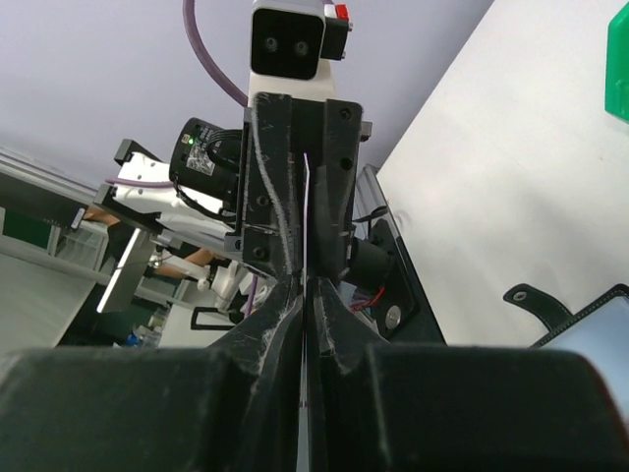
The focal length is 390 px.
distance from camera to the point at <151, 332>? roughly 2696 mm
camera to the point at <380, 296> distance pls roughly 517 mm
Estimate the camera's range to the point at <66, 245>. roughly 2722 mm
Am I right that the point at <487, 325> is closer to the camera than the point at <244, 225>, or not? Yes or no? no
